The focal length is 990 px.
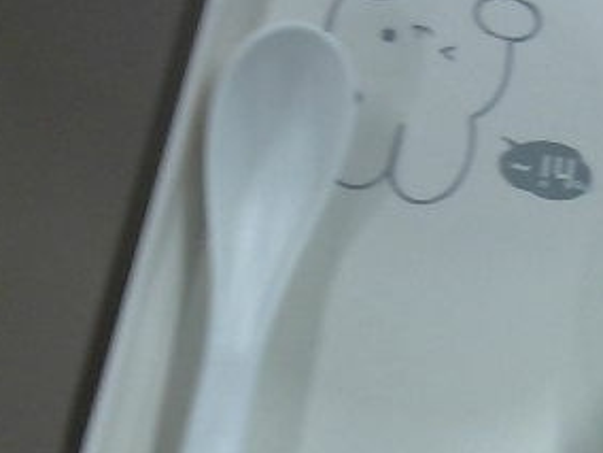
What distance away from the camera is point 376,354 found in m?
0.275

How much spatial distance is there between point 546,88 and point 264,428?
123 millimetres

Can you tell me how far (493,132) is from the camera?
27.3 cm

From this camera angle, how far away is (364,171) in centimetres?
27.0

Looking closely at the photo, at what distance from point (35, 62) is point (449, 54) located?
0.107 meters

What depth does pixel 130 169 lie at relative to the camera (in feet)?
0.867

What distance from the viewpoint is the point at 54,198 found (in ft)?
0.863

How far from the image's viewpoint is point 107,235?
265mm

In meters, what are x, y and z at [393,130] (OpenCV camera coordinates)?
(0.025, -0.026, 0.270)

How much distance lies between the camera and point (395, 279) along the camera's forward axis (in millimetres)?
273

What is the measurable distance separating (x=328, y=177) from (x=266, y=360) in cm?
5.4

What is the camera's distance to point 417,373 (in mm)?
276

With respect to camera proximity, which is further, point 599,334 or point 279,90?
point 599,334

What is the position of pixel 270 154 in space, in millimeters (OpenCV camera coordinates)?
(-8, -18, 255)

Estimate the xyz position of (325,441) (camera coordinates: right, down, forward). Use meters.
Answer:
(0.007, 0.060, 0.275)

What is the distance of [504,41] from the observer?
0.271 meters

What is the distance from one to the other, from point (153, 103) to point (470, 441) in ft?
0.420

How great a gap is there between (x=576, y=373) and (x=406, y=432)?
53 millimetres

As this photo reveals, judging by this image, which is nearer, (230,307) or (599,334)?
(230,307)

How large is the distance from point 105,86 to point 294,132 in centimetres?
5.0
